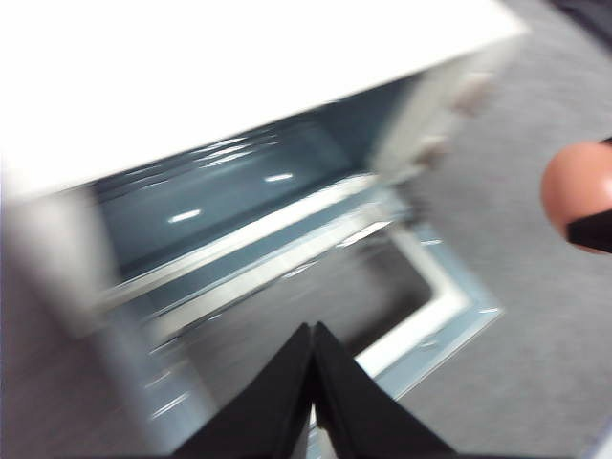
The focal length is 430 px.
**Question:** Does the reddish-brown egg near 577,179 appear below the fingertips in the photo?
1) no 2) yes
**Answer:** 1)

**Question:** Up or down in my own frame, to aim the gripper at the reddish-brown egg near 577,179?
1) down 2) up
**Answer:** 2)

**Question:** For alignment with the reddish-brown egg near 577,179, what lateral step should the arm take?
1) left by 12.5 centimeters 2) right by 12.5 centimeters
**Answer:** 2)

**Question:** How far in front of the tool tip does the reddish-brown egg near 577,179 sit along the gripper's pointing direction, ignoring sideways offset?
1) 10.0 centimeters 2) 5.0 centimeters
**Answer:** 1)

